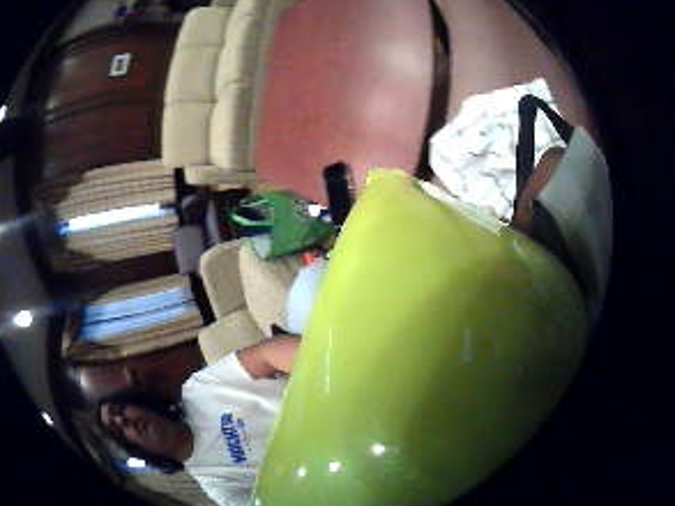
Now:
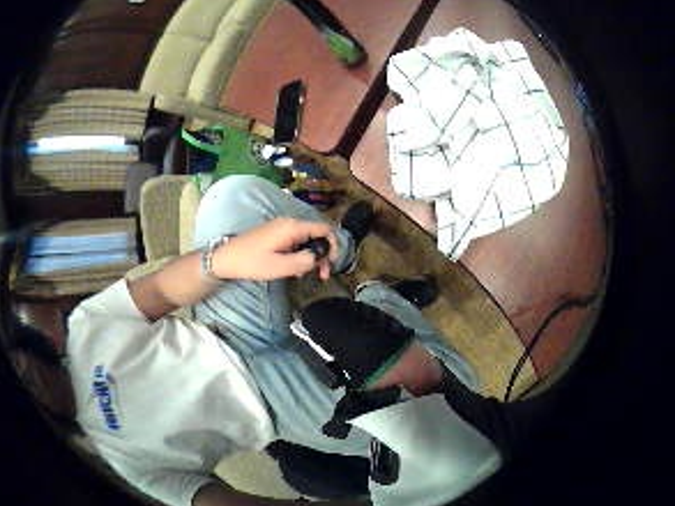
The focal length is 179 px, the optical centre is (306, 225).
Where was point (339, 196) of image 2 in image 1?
hidden
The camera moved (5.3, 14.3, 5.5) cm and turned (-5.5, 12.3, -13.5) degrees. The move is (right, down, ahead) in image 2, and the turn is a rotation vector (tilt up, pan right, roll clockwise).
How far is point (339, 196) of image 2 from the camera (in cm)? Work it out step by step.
In image 1: hidden, so can't triangulate
Estimated depth ≈ 89.7 cm
